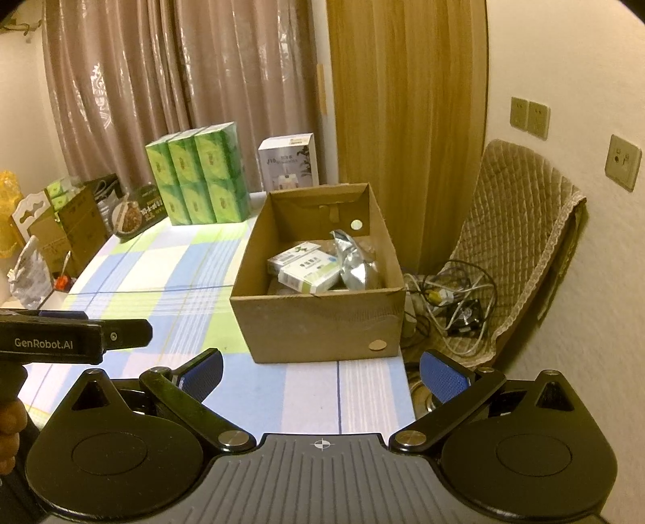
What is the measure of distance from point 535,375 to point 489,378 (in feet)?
2.85

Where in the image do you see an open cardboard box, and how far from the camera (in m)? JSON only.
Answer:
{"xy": [323, 321], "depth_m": 0.369}

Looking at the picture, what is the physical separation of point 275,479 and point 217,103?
182.5 centimetres

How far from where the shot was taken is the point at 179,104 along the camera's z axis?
1.32 meters

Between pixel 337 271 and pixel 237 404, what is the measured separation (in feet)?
0.88

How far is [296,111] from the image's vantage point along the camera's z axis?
1442 mm

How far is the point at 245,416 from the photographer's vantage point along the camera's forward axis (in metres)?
0.36

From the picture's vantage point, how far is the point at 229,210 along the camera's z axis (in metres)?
0.76

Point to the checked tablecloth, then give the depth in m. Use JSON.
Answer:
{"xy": [161, 269], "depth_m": 0.650}

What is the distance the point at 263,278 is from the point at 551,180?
64.5cm

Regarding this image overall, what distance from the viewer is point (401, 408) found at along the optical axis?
1.162 ft

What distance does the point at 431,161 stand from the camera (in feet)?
2.90

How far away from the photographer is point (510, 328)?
677 millimetres

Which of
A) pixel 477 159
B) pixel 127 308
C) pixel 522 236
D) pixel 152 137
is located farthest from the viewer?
pixel 152 137

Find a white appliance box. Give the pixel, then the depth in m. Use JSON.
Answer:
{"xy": [288, 163], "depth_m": 0.735}

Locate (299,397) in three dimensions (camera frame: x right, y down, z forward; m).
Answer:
(-0.030, 0.157, 0.383)

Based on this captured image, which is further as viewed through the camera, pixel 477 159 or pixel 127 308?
pixel 477 159

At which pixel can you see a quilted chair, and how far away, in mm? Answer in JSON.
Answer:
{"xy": [520, 242], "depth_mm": 640}

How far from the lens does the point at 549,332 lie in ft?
2.05

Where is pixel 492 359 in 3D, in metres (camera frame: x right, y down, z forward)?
(0.496, 0.230, 0.751)

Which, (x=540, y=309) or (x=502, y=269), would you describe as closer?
(x=540, y=309)

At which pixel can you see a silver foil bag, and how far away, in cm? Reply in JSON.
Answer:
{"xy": [353, 268], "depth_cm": 48.0}
